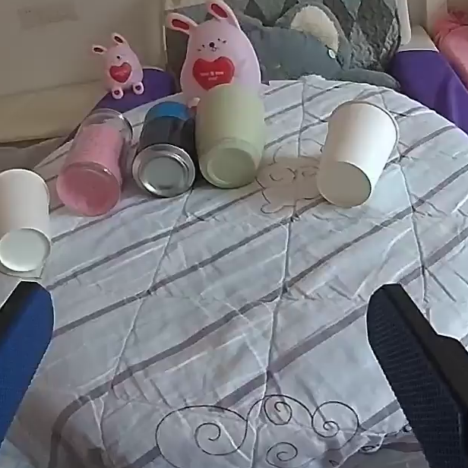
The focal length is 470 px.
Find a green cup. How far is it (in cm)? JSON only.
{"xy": [231, 131], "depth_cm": 46.6}
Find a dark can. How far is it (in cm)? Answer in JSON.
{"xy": [163, 165], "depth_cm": 47.1}
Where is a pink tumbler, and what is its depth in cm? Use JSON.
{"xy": [87, 185], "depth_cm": 47.1}
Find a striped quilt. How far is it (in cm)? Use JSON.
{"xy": [210, 402], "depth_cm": 27.1}
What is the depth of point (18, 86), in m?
1.807
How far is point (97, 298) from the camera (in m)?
0.370
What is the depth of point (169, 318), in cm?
34.1
